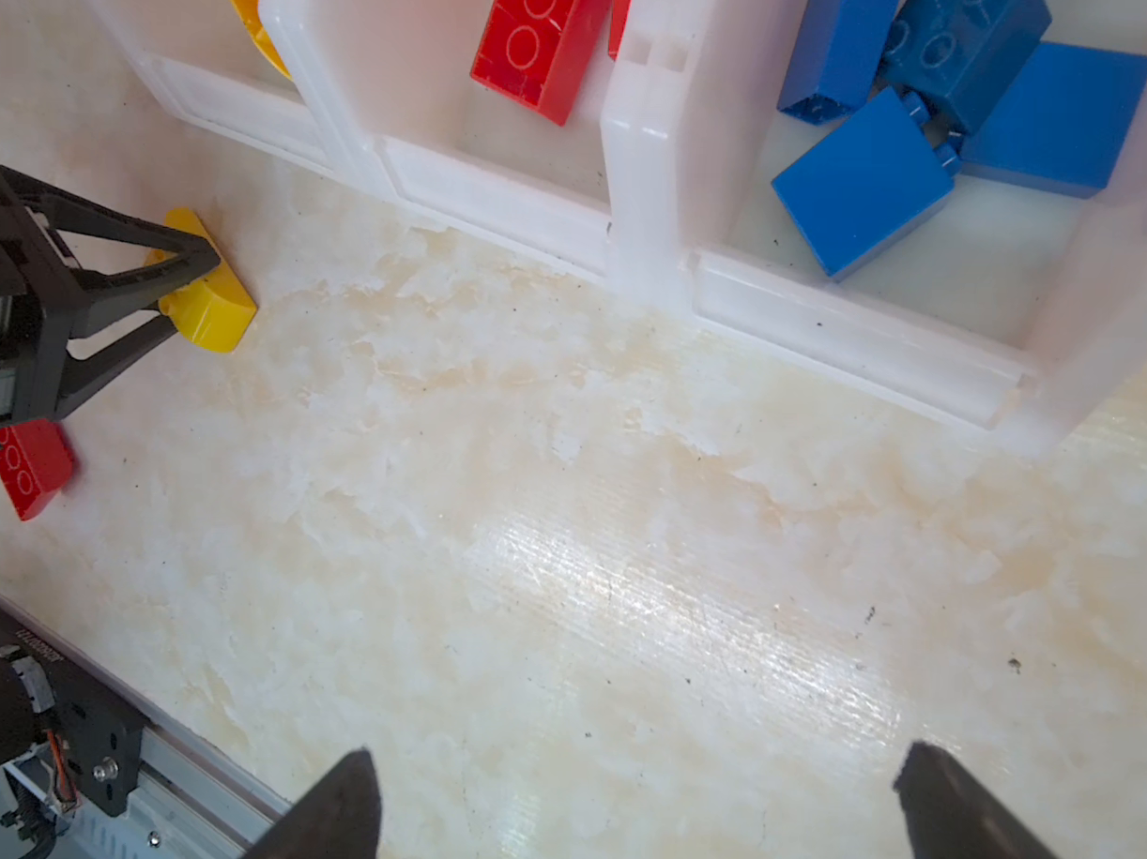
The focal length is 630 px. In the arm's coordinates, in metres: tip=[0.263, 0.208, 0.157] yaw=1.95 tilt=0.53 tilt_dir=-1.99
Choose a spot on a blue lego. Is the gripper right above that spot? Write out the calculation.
Blue lego: pixel (966, 30)
Spot straight below the gripper: (784, 536)
Error right in the picture ≈ 0.050 m
Error up in the picture ≈ 0.141 m
Picture right, in the arm's axes = (cos(yaw), sin(yaw)) = (cos(1.95), sin(1.95)) = (-0.370, 0.929)
Picture up, in the arm's axes = (-sin(yaw), cos(yaw)) = (-0.929, -0.370)
Move = error right × picture right + error up × picture up = 0.050 × (-0.370, 0.929) + 0.141 × (-0.929, -0.370) = (-0.149, -0.006) m
Goal = tip + move = (0.263, 0.208) + (-0.149, -0.006) = (0.114, 0.202) m
Length of the move = √((-0.149)² + (-0.006)²) = 0.149 m
Lined up (within 0.02 m)? 0.149 ≥ 0.02, so no
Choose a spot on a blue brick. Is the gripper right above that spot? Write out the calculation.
Blue brick: pixel (866, 186)
Spot straight below the gripper: (784, 536)
Error right in the picture ≈ 0.027 m
Error up in the picture ≈ 0.105 m
Picture right, in the arm's axes = (cos(yaw), sin(yaw)) = (cos(1.95), sin(1.95)) = (-0.370, 0.929)
Picture up, in the arm's axes = (-sin(yaw), cos(yaw)) = (-0.929, -0.370)
Move = error right × picture right + error up × picture up = 0.027 × (-0.370, 0.929) + 0.105 × (-0.929, -0.370) = (-0.108, -0.014) m
Goal = tip + move = (0.263, 0.208) + (-0.108, -0.014) = (0.155, 0.194) m
Length of the move = √((-0.108)² + (-0.014)²) = 0.109 m
Lined up (within 0.02 m)? 0.109 ≥ 0.02, so no
